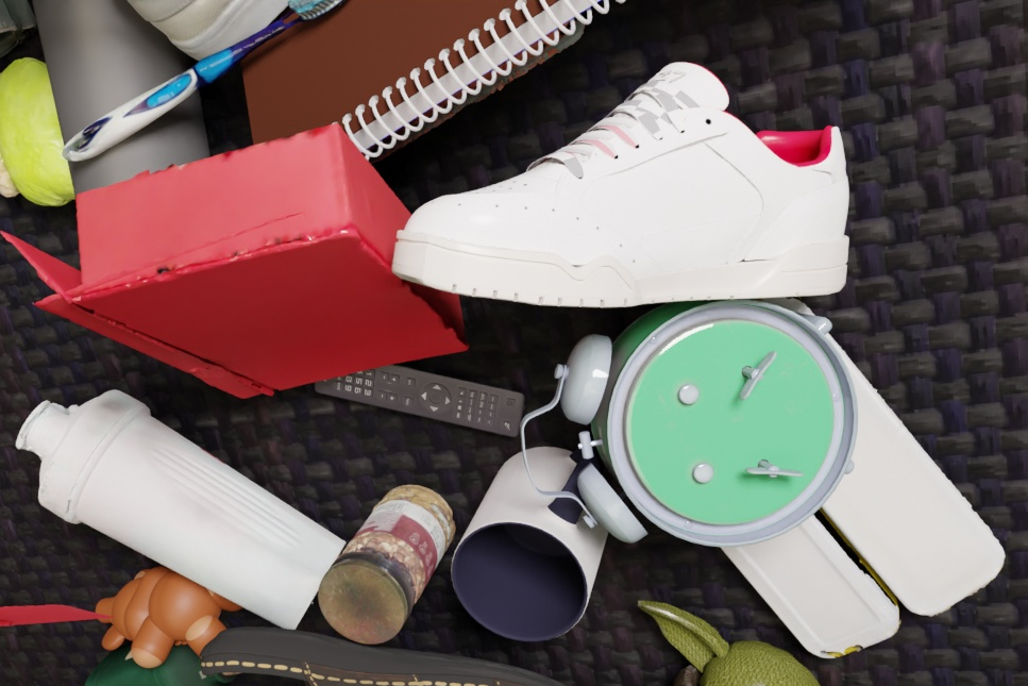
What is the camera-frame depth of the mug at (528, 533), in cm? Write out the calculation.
Opposite edges: (531, 447), (531, 642)
True span parallel to the image plane ≈ 11.5 cm
Span in pixels = 642 - 447 = 195 px
Focal length ≈ 980 px
Distance = focal length * true span / span in pixels = 980 * 11.5 / 195 = 57.8 cm
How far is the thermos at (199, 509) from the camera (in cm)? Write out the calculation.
Opposite edges: (25, 418), (320, 581)
True span parallel to the image plane ≈ 23.2 cm
Span in pixels = sqrt((320 - 25)^2 + (581 - 418)^2) = 337 px
Distance = focal length * true span / span in pixels = 980 * 23.2 / 337 = 67.5 cm
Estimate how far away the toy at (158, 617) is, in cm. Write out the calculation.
Opposite edges: (101, 599), (202, 651)
True span parallel to the image plane ≈ 8.4 cm
Span in pixels = sqrt((202 - 101)^2 + (651 - 599)^2) = 114 px
Distance = focal length * true span / span in pixels = 980 * 8.4 / 114 = 72.2 cm
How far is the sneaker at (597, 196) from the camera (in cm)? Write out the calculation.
Opposite edges: (396, 234), (847, 236)
True span parallel to the image plane ≈ 20.8 cm
Span in pixels = sqrt((847 - 396)^2 + (236 - 234)^2) = 451 px
Distance = focal length * true span / span in pixels = 980 * 20.8 / 451 = 45.2 cm
